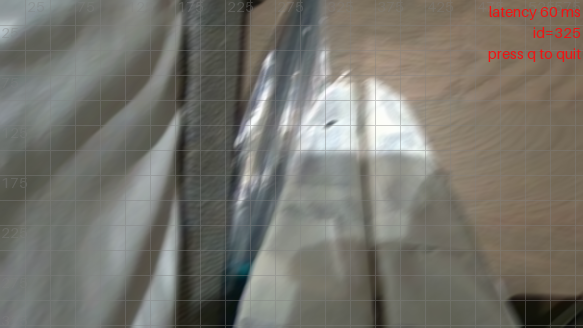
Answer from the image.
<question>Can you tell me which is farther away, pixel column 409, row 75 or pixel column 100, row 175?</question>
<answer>Checking pixel column 409, row 75 against pixel column 100, row 175, the farther from the camera turns out to be pixel column 409, row 75.</answer>
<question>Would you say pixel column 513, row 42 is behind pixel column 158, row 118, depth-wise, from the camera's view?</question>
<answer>yes</answer>
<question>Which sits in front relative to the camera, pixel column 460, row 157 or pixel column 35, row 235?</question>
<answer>Looking at pixel column 460, row 157 and pixel column 35, row 235, the camera sits closer to pixel column 35, row 235.</answer>
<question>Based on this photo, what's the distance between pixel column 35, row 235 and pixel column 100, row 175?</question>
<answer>Pixel column 35, row 235 and pixel column 100, row 175 sit about 53 millimeters from each other.</answer>
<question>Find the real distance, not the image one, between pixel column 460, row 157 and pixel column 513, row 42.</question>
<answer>A straight line from pixel column 460, row 157 to pixel column 513, row 42 would be 156 millimeters long.</answer>
